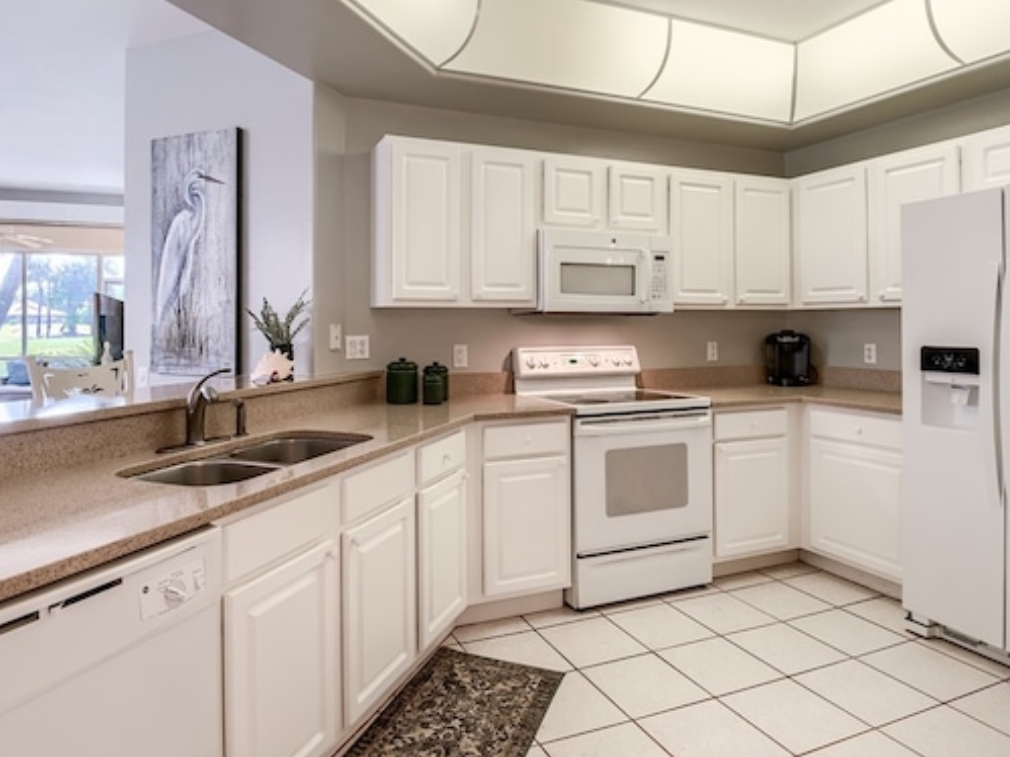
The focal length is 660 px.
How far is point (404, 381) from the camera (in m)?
3.109
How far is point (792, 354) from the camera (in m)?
3.980
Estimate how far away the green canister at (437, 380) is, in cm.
313.5
